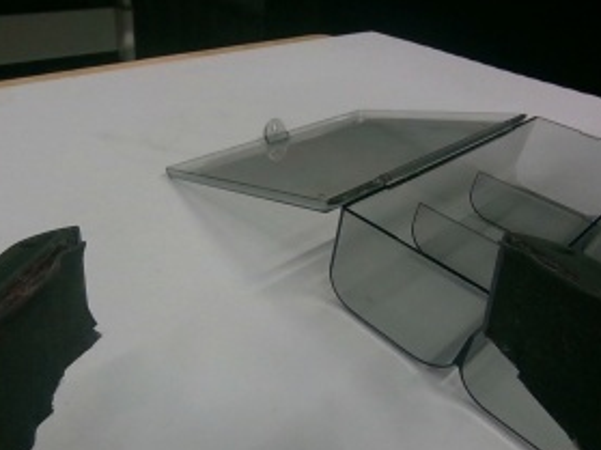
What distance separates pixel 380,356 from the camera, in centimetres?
It's roughly 18.2 centimetres from the lens.

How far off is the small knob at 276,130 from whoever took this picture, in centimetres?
The depth is 33.2 centimetres.

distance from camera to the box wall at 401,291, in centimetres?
That's 17.4 centimetres.

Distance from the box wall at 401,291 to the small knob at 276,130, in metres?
Best guess: 0.190 metres.

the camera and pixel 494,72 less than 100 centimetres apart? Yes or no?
Yes

